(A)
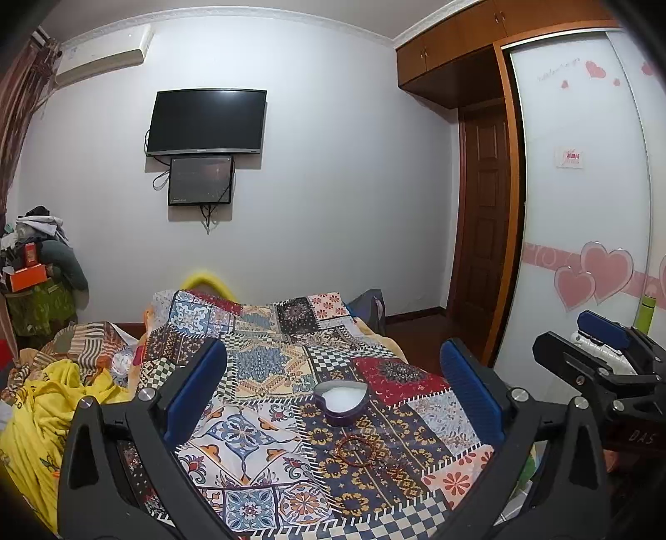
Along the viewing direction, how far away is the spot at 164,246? approx. 1.31 metres
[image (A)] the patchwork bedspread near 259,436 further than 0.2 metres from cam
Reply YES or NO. YES
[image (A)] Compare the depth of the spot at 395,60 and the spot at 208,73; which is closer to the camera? the spot at 208,73
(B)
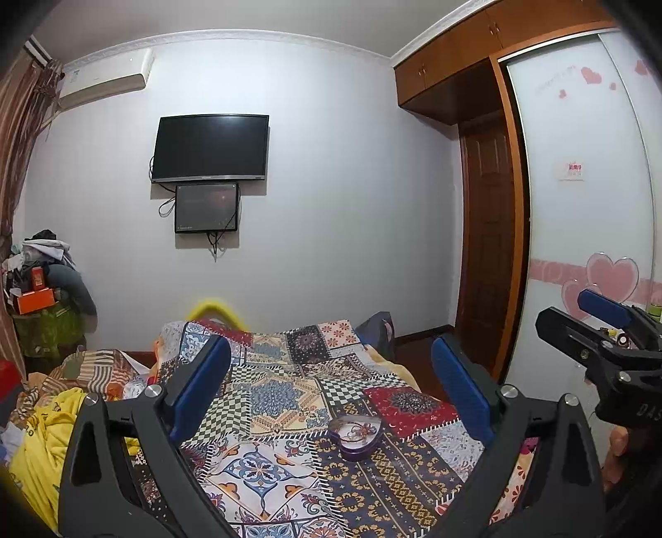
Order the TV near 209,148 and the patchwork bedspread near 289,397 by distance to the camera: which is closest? the patchwork bedspread
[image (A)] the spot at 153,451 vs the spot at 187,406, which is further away the spot at 187,406
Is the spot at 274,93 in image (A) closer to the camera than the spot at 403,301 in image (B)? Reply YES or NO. YES
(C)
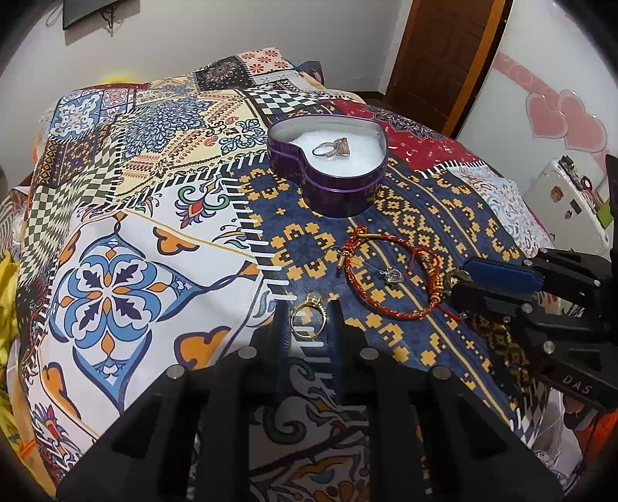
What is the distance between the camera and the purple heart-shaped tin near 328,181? approx. 0.14 metres
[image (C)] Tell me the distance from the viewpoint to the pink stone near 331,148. approx. 0.17 metres
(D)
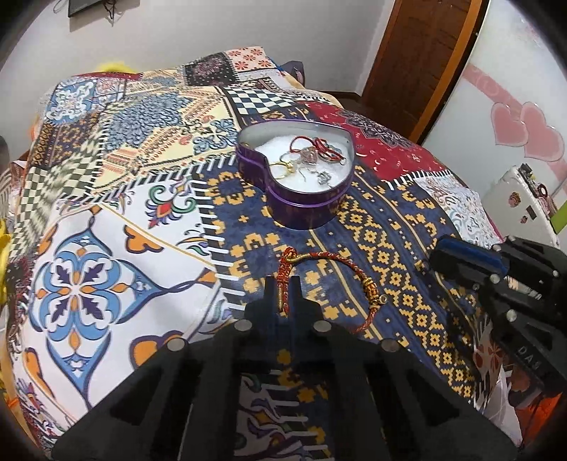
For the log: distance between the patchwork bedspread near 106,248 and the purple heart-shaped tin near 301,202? approx. 0.14 metres
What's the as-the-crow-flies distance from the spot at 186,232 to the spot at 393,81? approx. 2.03 metres
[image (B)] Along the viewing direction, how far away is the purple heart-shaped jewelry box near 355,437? approx. 0.37 metres
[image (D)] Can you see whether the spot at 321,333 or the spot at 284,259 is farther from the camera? the spot at 284,259
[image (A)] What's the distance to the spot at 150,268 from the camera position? approx. 1.30 metres
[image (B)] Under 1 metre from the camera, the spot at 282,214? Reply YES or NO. NO
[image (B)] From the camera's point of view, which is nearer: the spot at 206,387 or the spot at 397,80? the spot at 206,387
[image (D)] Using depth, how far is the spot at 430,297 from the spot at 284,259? approx. 0.11 metres
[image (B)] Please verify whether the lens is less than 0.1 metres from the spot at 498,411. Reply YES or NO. YES
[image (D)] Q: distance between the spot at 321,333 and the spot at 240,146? approx. 0.14 metres
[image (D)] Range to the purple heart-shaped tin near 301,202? approx. 0.13 metres
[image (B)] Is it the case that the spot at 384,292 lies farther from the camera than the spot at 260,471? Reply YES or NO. YES
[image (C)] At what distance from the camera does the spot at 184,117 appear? approx. 0.22 metres
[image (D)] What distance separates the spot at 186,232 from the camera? approx. 0.14 metres
